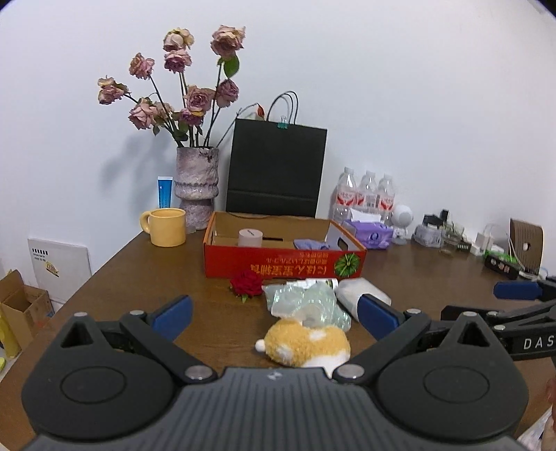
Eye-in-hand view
[request] Depth of the pale roll at pixel x=250, y=238 minus depth of the plush toy at pixel x=306, y=343? I need it in millimetres. A rough figure will do. Digits only.
[reply] 307
[request] Depth of the table at pixel x=139, y=278 minus depth of the crinkly plastic bag at pixel x=306, y=302? I need it in millimetres. A rough figure will do. Digits only.
[reply] 150
[request] Depth of the cardboard box at pixel x=285, y=267 minus depth of point x=194, y=317? I need it in millimetres. A rough figure will do. Digits only.
[reply] 132
[request] Depth of point x=334, y=236 minus depth of the red rose at pixel x=247, y=283? I need it in millimetres. A rough figure will do. Digits only.
[reply] 251
[request] Depth of point x=415, y=271 minus depth of point x=263, y=325? I need it in millimetres. A rough figure will do. Digits only.
[reply] 241
[request] Please tell me the depth of point x=229, y=224 as seen from the camera. I need it in millimetres. A rough figure will do. Digits only.
[reply] 686
